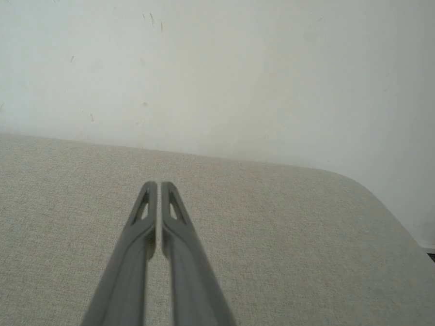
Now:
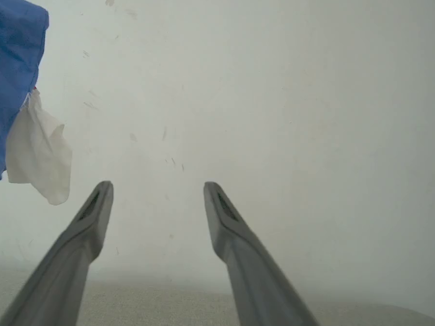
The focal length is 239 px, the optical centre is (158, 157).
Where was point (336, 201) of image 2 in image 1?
[302, 78]
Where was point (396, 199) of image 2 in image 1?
[355, 81]
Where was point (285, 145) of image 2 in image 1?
[269, 12]
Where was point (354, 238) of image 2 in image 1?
[308, 114]
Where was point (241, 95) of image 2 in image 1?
out of view
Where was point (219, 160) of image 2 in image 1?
[200, 24]
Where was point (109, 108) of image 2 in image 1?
out of view
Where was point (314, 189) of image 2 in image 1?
[285, 64]
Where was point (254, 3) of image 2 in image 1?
out of view
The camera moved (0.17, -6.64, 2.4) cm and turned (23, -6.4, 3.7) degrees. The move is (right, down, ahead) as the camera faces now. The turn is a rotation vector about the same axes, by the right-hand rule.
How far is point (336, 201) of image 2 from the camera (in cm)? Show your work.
In image 1: (302, 78)
Lens distortion: too large to triangulate
Estimated depth ≈ 41.4 cm
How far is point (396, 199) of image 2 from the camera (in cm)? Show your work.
In image 1: (355, 81)
Lens distortion: too large to triangulate
Estimated depth ≈ 39.2 cm
